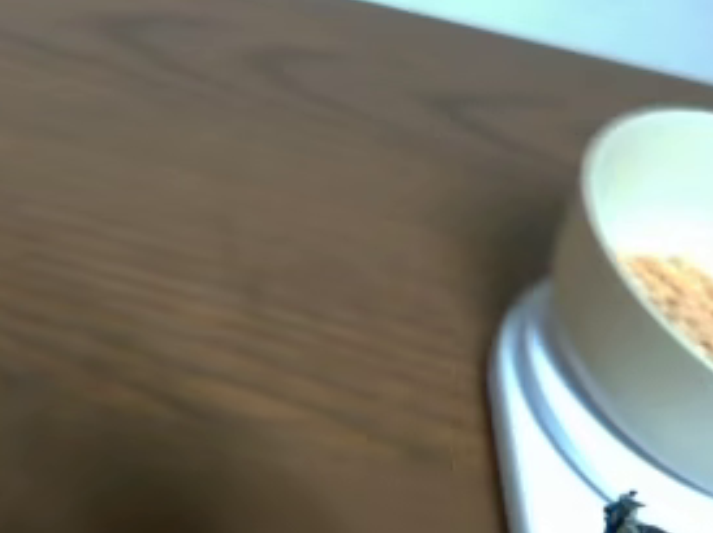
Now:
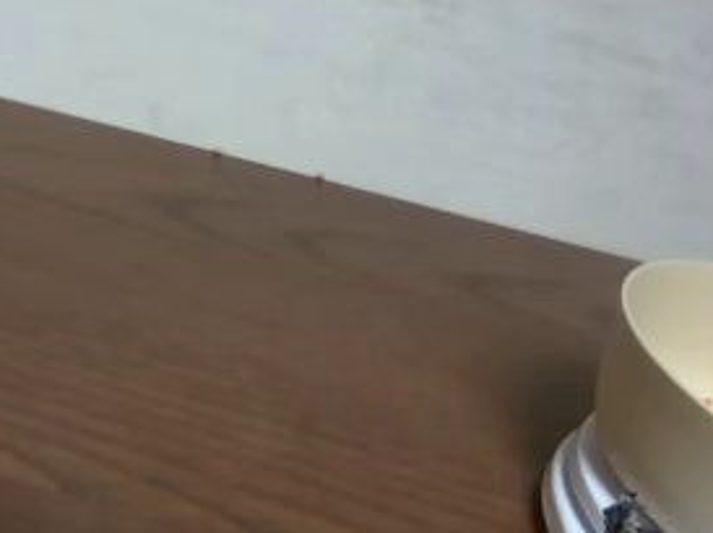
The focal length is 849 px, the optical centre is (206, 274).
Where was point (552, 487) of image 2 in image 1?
[500, 354]
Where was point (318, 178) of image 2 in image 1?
out of view
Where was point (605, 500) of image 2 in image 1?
[548, 376]
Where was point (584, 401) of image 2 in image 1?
[552, 243]
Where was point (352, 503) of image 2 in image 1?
[295, 375]
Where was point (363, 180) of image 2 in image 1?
out of view
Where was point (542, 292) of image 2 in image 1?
[525, 112]
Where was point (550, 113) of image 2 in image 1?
out of view
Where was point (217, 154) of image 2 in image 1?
out of view
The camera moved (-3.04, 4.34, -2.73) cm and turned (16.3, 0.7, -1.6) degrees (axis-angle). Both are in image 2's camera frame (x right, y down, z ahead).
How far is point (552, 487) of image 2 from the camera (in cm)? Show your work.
In image 1: (500, 354)
Lens distortion: small
Corrected for the turn = (500, 354) rotated by (-16.3, -0.7, 1.6) degrees = (503, 620)
Parallax in y = 620 - 487 = 133 px
Pixels from centre = 620 - 274 = 346 px
Depth = (focal length * move down - pixels from centre * move ahead) / parallax = (849 * 4.34 - 346 * (-2.73)) / 133 = (3684.66 - (-944.58)) / 133 = 4629.24 / 133 = 34.8 cm
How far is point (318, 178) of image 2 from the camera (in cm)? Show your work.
In image 1: out of view, so can't triangulate
Depth ≈ 62.5 cm
